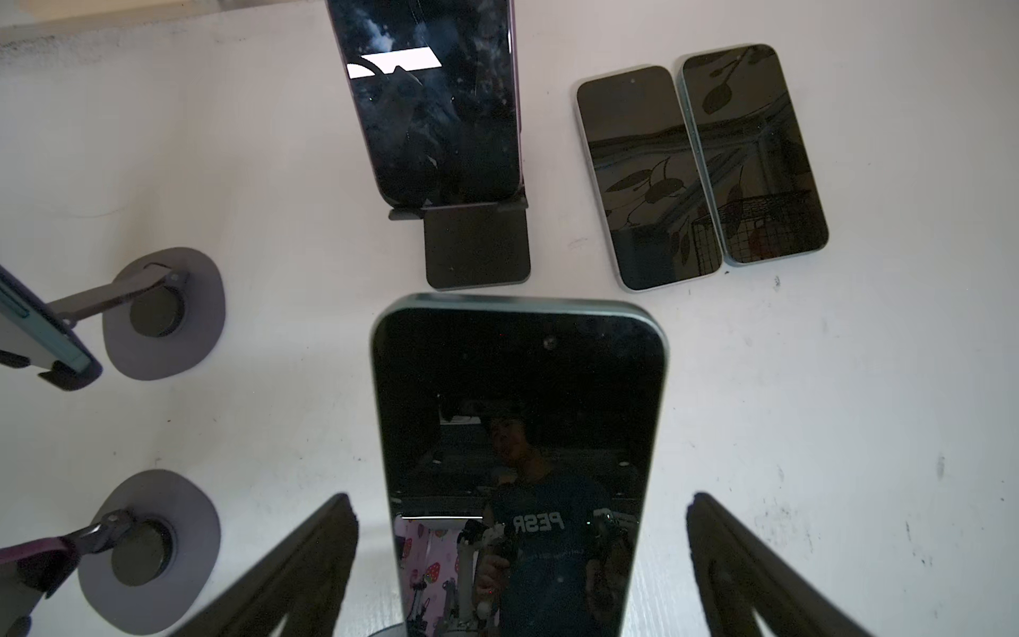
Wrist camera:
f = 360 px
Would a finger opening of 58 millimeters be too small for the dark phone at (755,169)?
Yes
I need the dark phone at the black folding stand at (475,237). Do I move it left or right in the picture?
Left
